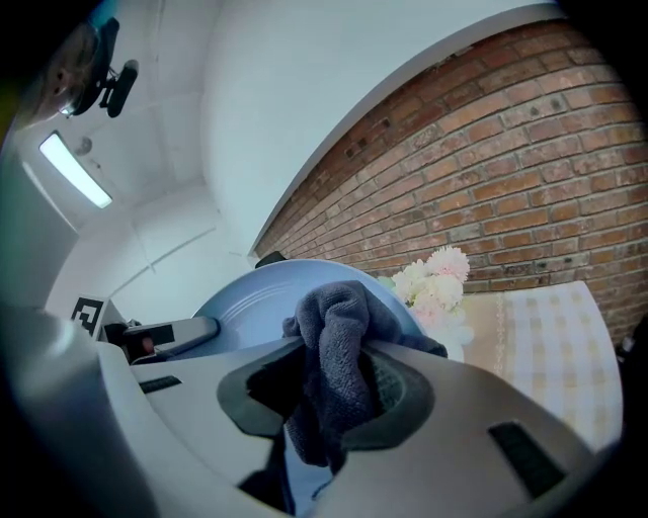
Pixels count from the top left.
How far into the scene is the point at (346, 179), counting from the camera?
The distance from the camera to the point at (346, 179) is 0.667 meters.
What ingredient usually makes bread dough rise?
Yeast
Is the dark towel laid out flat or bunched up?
It is bunched up between the gripper's jaws.
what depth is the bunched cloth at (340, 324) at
The bunched cloth at (340, 324) is at a depth of 0.083 meters.
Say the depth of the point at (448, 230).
The camera is separated from the point at (448, 230) by 0.468 meters.
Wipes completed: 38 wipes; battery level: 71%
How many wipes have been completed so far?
So far, 38 wipes have been completed.
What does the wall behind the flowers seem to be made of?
It seems to be made of reddish-brown bricks.
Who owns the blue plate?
Can't tell from the photo
